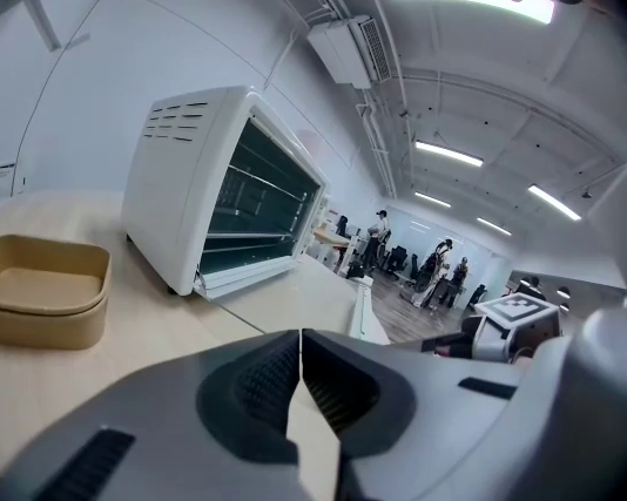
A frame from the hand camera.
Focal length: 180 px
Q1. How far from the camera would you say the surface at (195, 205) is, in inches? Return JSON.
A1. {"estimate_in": 6}

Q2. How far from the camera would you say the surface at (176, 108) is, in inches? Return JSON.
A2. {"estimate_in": 6}

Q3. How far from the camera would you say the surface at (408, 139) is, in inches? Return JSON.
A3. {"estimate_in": 134}

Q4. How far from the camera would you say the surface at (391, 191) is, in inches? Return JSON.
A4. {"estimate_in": 190}

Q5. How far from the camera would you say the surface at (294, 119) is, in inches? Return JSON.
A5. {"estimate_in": 76}

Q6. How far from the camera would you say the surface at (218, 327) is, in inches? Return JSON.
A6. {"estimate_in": 8}

